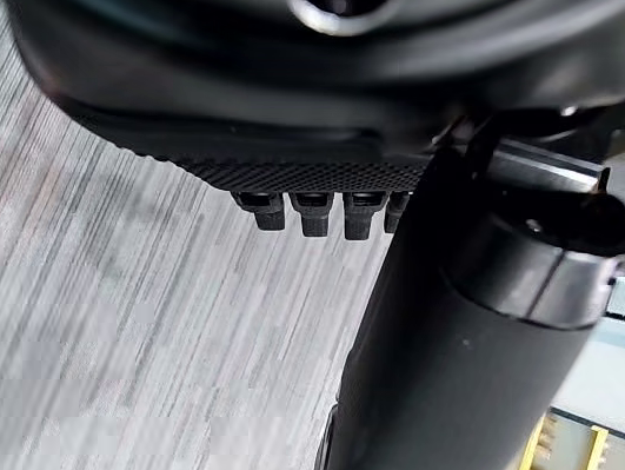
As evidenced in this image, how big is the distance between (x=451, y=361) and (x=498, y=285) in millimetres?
19

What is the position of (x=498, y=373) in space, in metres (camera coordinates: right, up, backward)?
(0.036, -0.027, -0.065)

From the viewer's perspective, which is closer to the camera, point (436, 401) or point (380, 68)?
point (380, 68)

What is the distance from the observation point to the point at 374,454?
8.4 cm

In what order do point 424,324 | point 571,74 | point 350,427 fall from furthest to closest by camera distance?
point 350,427
point 424,324
point 571,74

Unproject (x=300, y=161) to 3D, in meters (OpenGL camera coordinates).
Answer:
(-0.002, 0.016, -0.080)

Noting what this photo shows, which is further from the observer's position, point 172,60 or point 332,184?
point 332,184

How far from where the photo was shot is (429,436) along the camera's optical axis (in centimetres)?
7.5

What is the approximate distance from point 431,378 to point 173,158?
72 millimetres

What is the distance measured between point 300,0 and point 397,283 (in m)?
0.053

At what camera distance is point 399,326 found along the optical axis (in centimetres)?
7.5

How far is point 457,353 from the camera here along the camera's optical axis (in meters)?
0.067

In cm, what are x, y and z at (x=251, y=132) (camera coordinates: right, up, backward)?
(-1.0, 1.7, -6.3)

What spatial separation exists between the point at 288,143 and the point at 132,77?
0.025m

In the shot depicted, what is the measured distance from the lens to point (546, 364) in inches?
2.48

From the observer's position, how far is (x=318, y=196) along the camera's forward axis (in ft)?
0.507

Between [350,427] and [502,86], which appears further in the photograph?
[350,427]

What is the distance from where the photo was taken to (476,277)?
6.1cm

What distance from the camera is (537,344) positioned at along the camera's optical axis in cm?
6.1

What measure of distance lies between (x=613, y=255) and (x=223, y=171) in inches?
3.50

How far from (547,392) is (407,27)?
0.071 metres

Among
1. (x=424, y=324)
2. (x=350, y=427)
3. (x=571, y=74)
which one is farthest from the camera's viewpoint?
(x=350, y=427)

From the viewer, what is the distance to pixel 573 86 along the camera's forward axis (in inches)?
1.98
